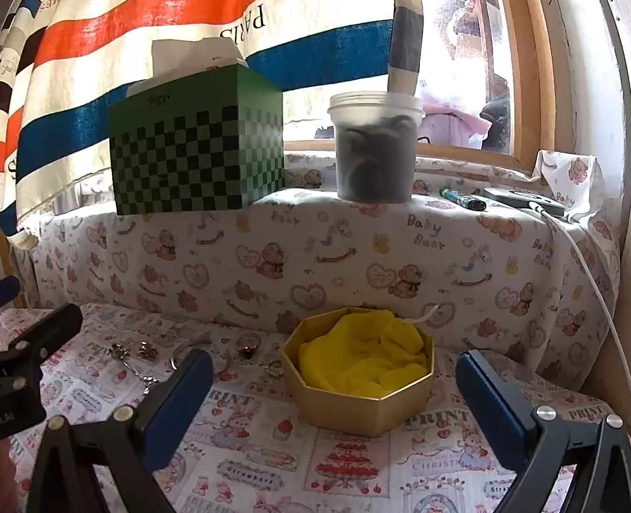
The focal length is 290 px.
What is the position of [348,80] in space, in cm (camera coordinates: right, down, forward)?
(3.3, -19.1, 26.8)

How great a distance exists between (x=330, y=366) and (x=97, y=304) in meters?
0.381

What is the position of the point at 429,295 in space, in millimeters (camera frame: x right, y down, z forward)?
(109, 37, 259)

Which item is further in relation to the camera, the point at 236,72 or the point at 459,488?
the point at 236,72

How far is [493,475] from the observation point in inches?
4.64

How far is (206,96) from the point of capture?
0.690 feet

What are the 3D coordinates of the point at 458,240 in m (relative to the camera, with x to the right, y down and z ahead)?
(0.124, -0.015, 0.228)

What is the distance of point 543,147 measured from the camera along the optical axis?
0.979ft

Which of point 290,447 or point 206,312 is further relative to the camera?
point 206,312

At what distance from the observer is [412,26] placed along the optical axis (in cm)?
18.8

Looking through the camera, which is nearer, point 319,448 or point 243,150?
point 319,448

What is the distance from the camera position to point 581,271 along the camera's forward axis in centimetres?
20.5

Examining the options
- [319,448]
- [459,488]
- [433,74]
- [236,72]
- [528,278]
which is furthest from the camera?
[433,74]

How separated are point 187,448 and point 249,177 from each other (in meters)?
0.232

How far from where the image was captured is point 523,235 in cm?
21.5

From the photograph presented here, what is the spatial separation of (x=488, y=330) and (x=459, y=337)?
34 mm

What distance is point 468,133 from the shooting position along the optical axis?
0.396 m

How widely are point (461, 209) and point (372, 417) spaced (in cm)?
19.5

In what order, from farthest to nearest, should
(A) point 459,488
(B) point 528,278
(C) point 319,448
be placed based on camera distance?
1. (B) point 528,278
2. (C) point 319,448
3. (A) point 459,488

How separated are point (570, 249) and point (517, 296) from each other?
7.7cm

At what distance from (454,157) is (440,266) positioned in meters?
0.194

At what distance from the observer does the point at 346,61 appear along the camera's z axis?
25.1 centimetres

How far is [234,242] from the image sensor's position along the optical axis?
280 mm
